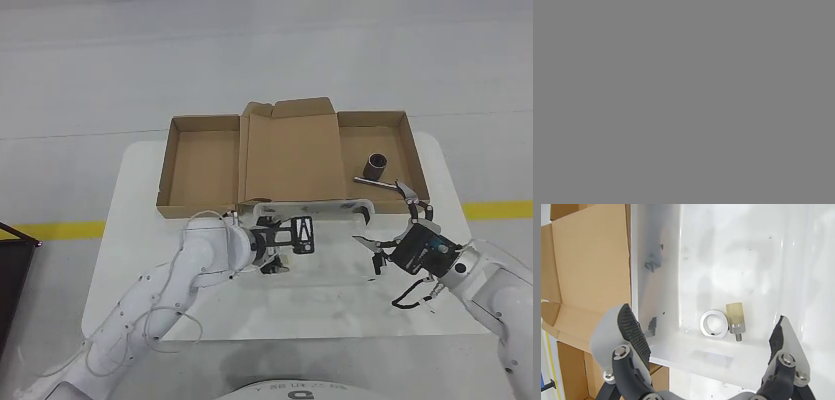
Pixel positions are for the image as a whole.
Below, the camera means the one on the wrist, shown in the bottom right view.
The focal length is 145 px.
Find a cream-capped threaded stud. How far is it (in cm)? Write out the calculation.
Pixel: (735, 322)
Opposite edges: (733, 303), (739, 341)
Apparent size = sqrt((739 - 733)^2 + (341 - 303)^2) = 38 px
Physical size: about 6.1 cm
Distance = focal length * physical size / apparent size = 145 * 6.1 / 38 = 23.3 cm
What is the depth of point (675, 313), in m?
0.273
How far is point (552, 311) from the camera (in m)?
0.347
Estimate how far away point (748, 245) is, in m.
0.218
